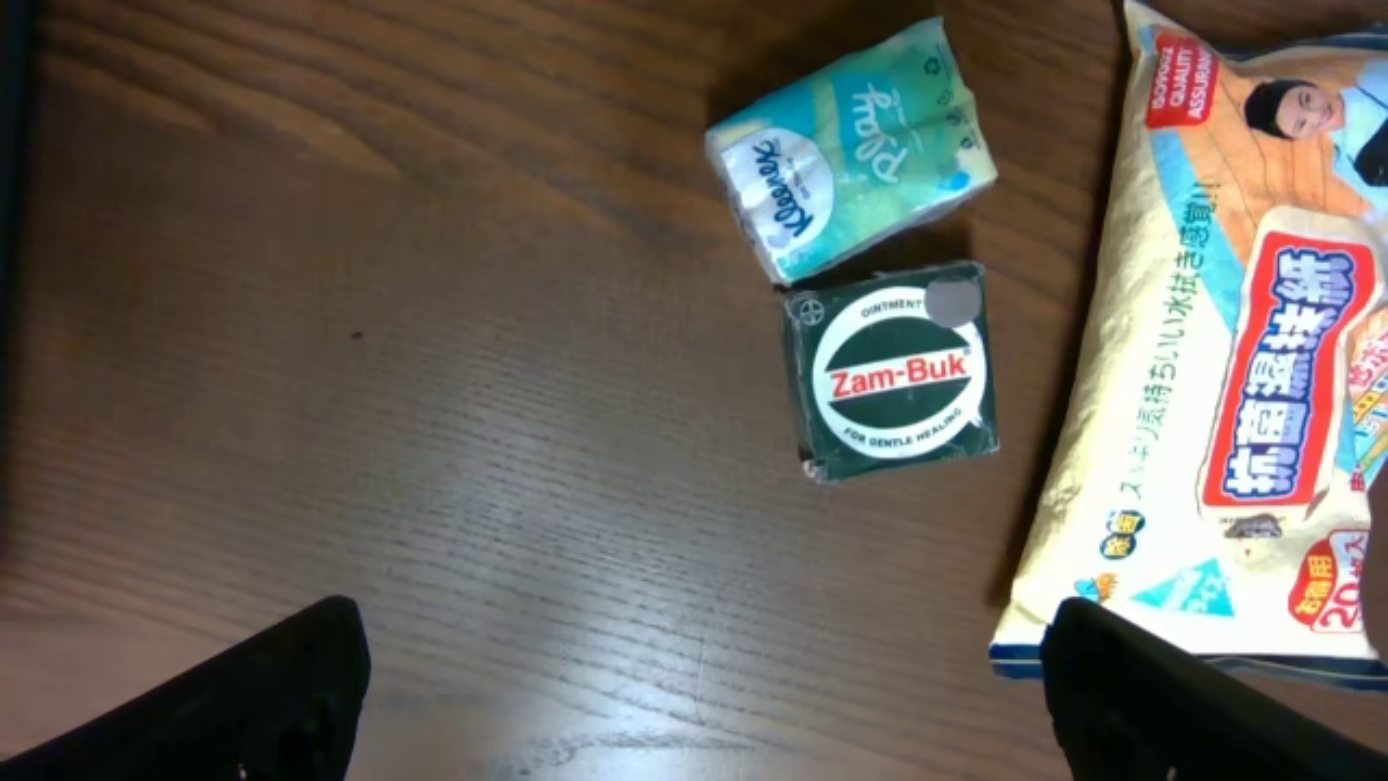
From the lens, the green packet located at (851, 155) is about 20.3 cm away.
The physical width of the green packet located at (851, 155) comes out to 5.1 cm.
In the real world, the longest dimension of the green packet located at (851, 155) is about 7.6 cm.
